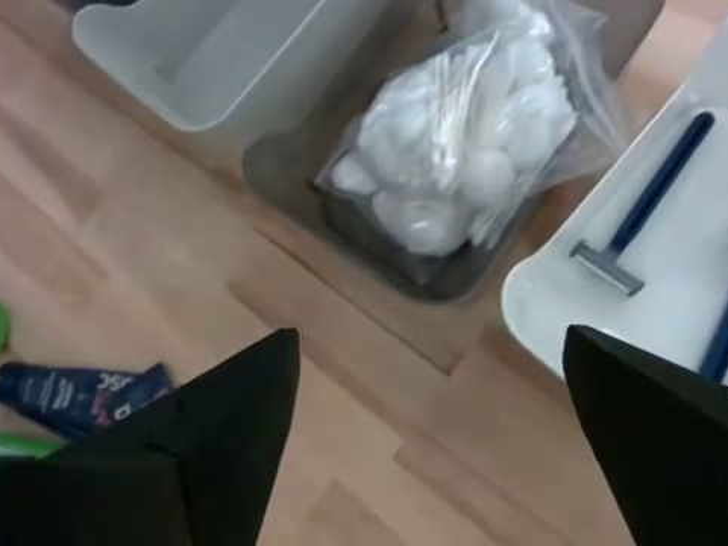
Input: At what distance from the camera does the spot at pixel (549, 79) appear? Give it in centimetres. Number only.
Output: 22.5
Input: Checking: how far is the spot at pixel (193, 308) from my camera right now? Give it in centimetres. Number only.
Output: 34.2
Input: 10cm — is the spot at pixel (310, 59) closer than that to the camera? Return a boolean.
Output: False
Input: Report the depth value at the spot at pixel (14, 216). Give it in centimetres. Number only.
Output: 40.2
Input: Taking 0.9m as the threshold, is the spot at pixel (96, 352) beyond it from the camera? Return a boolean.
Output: False
